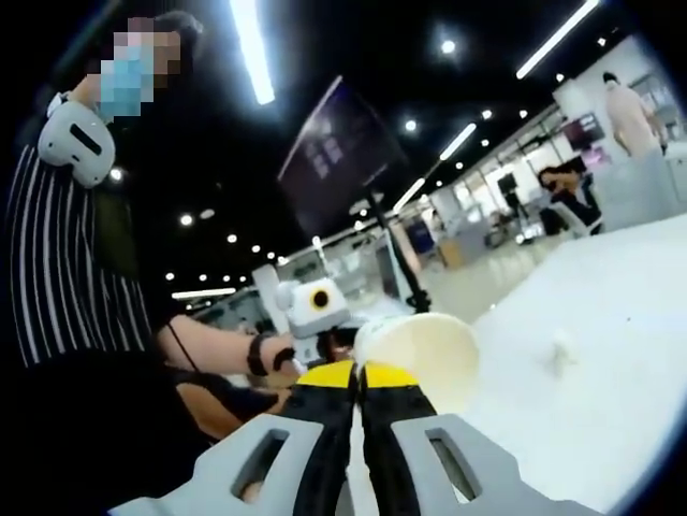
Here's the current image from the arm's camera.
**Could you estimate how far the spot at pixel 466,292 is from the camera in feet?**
roughly 11.4 feet

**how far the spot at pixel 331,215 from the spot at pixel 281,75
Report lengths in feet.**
roughly 6.2 feet

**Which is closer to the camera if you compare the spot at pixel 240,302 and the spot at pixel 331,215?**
the spot at pixel 331,215

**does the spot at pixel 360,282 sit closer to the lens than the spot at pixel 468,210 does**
no

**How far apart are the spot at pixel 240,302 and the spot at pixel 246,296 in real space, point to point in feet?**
roughly 0.8 feet

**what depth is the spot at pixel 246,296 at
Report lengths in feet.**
roughly 19.7 feet

